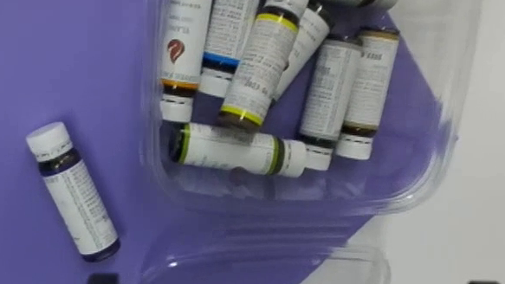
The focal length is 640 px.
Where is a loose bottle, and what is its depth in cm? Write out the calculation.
Position in the image: (77, 198)
Opposite edges: (41, 127), (105, 254)
Span in pixels = √((105 − 41)² + (254 − 127)²) = 142 px
Actual span ≈ 7.7 cm
Depth = focal length × actual span / span in pixels = 640 × 7.7 / 142 = 34.7 cm
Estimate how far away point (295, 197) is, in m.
0.409
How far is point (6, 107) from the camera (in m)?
0.340
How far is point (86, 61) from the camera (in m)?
0.345
